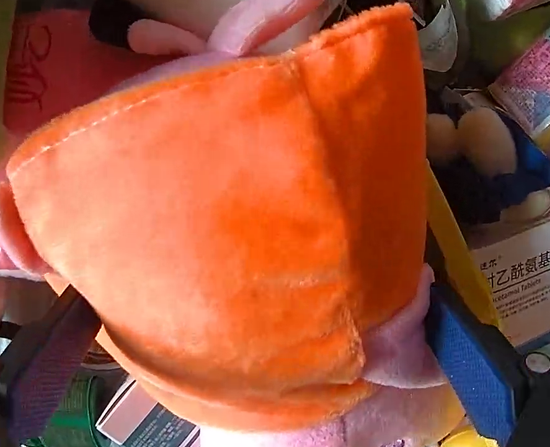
Weighing point 189,112 against point 84,80 for camera distance, the nearer is point 189,112.
Point 472,158 has a depth from the camera of 132 mm.
In camera coordinates, point 20,367 has a depth of 63 mm.
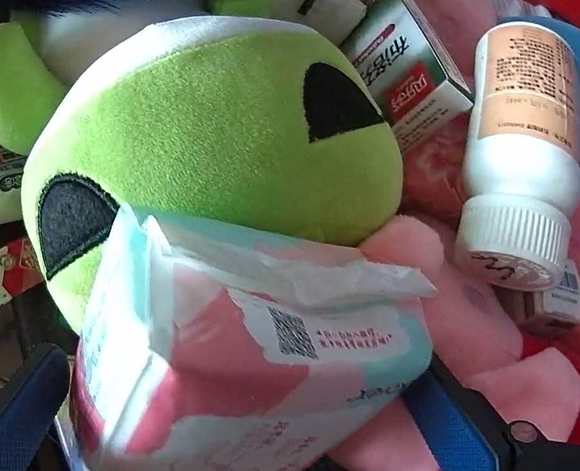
Weighing point 124,273 against point 402,283 for camera distance, the nearer is point 124,273.
Point 52,250 has a depth from the camera of 102 mm.
In camera coordinates, point 313,85 has a depth of 110 mm.
